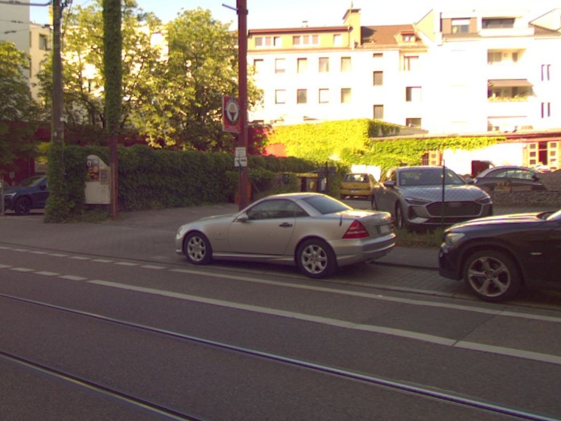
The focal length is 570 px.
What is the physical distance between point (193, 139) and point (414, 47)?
28.9 m

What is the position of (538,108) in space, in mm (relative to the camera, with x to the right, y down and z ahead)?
(23085, -9248, 57327)

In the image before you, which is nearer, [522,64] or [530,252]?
[530,252]

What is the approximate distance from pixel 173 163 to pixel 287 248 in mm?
13339

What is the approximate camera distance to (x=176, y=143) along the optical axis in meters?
41.5

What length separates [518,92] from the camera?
5862 cm

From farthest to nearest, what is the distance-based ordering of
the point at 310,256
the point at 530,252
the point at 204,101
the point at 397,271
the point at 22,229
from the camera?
the point at 204,101, the point at 22,229, the point at 397,271, the point at 310,256, the point at 530,252

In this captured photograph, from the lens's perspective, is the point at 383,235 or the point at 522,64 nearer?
the point at 383,235

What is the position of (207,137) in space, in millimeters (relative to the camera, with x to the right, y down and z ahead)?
(-5182, -4972, 40086)

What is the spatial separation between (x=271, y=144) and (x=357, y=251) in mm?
34554

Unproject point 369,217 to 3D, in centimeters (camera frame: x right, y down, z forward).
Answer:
(133, 10, 934)

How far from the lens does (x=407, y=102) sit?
203ft

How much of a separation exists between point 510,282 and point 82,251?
857cm

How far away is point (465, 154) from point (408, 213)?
25633 mm

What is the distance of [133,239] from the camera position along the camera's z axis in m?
13.8

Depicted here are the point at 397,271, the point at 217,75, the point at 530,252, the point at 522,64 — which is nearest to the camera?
the point at 530,252

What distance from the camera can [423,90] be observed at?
58164 millimetres

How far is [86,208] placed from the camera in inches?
722

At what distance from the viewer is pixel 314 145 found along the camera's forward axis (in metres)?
41.3

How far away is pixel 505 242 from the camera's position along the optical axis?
7.81 m

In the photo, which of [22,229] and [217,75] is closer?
[22,229]

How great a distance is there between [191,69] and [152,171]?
25.2 m

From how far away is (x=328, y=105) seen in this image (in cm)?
5786
